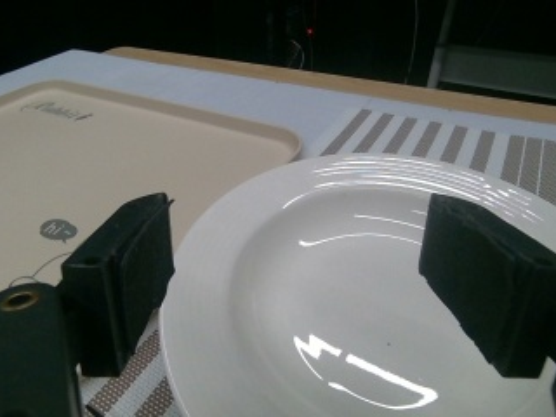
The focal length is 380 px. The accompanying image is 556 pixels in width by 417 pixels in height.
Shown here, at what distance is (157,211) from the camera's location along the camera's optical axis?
8.6 cm

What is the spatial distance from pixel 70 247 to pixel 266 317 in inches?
5.75

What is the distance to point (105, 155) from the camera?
0.34 metres

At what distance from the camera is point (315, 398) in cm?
15.6

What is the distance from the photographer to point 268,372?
6.23 inches

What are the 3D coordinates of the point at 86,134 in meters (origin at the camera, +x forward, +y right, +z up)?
(0.368, -0.191, 0.073)

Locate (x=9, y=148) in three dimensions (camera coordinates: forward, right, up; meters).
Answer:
(0.354, -0.259, 0.058)

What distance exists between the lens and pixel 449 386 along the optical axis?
16.1 centimetres

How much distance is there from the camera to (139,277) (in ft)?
0.25

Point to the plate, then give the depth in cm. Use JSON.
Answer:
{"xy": [386, 287], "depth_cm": 20.3}

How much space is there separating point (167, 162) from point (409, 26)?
1.53 metres

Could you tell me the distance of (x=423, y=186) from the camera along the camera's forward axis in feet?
0.77

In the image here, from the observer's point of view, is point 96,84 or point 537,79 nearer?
point 96,84

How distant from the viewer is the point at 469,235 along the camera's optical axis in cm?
8.3

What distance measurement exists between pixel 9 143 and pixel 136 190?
0.586 feet

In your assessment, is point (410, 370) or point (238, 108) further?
point (238, 108)

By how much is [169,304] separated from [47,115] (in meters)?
0.35

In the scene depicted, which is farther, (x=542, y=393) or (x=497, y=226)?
(x=542, y=393)
